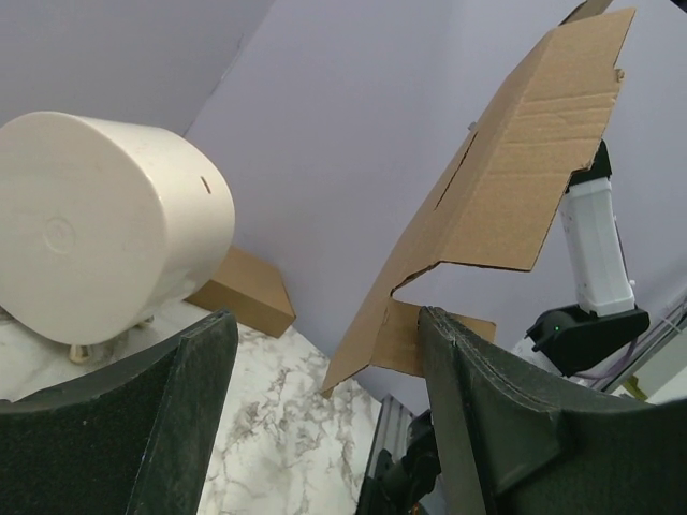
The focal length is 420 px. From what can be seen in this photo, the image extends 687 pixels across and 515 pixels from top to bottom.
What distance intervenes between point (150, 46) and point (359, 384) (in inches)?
31.21

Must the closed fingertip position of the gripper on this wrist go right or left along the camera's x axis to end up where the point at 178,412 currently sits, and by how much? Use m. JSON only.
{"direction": "left", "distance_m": 0.032}

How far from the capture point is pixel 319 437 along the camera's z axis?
2.234 feet

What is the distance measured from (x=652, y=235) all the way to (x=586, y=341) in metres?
0.415

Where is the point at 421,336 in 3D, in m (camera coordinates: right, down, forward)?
(0.027, 0.027, 0.155)

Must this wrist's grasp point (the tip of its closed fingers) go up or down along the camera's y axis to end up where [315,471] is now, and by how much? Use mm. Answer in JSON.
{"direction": "down", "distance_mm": 284}

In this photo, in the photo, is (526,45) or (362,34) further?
(362,34)

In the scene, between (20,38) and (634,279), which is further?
(634,279)

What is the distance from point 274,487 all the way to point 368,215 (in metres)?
0.569

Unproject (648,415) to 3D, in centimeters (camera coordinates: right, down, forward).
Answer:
(3.0, 1.5, 4.2)

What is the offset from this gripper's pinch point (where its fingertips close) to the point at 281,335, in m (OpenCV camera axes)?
(-0.125, 0.126, 0.698)

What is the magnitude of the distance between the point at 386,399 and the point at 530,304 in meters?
0.379

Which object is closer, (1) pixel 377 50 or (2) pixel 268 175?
(1) pixel 377 50

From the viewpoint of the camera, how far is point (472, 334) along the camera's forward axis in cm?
11.2

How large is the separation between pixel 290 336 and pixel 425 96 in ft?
1.879

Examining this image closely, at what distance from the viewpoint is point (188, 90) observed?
87.7 centimetres

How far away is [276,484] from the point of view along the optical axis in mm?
540

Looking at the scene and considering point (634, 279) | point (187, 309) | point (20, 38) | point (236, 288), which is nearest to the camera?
point (20, 38)

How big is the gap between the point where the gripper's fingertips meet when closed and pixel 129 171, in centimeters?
34.1

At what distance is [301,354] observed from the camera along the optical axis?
865mm

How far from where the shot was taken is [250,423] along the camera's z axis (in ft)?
1.965

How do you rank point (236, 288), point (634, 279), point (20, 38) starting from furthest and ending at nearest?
point (634, 279) → point (236, 288) → point (20, 38)

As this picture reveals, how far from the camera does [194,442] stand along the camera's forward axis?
0.352 ft

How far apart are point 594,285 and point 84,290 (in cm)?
60.9

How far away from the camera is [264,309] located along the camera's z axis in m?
0.796

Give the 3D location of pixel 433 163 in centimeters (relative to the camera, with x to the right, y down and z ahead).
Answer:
(17.9, -20.8, 87.7)

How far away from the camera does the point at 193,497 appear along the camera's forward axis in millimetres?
107
